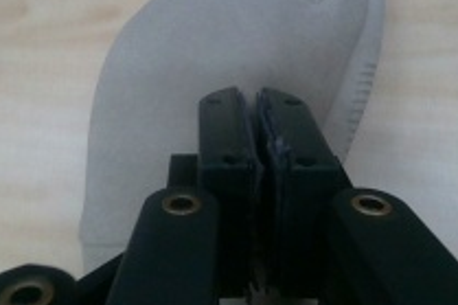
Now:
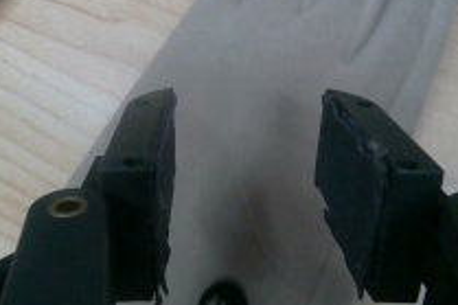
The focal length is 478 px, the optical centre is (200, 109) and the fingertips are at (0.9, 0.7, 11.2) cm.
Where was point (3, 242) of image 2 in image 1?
out of view
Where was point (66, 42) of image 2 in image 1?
[2, 230]
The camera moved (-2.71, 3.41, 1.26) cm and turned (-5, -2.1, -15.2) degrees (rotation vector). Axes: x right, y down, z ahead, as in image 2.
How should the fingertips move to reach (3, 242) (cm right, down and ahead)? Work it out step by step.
In image 1: out of view, so can't triangulate
Estimated depth ~ 14.0 cm
Right of the camera = (x - centre x) * depth / focal length = (3 - 200) * 14.0 / 478 = -5.8 cm
Down from the camera = (y - centre y) * depth / focal length = (242 - 109) * 14.0 / 478 = 3.9 cm
From the fingertips = (right, down, depth) - fingertips = (-5.8, 3.9, 14.0) - (0.9, 0.7, 11.2) = (-6.7, 3.2, 2.8) cm
If I closed now, would that point be between the fingertips? no
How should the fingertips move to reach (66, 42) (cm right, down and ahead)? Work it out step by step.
In image 1: (2, 230)
Lens distortion: small
With the camera's turn undone = (2, 230) rotated by (5, 2.1, 15.2) degrees = (6, 134)
Disparity in y = 134 - 42 = 92 px
Pixels from centre = 134 - 109 = 25 px
Depth = (focal length * move down - pixels from centre * move ahead) / disparity = (478 * 3.41 - 25 * 1.26) / 92 = (1629.98 - 31.5) / 92 = 1598.48 / 92 = 17.4 cm
Right of the camera = (x - centre x) * depth / focal length = (66 - 200) * 17.4 / 478 = -4.9 cm
Down from the camera = (y - centre y) * depth / focal length = (42 - 109) * 17.4 / 478 = -2.4 cm
From the fingertips = (right, down, depth) - fingertips = (-4.9, -2.4, 17.4) - (0.9, 0.7, 11.2) = (-5.8, -3.1, 6.2) cm
If I closed now, would that point be between the fingertips? no
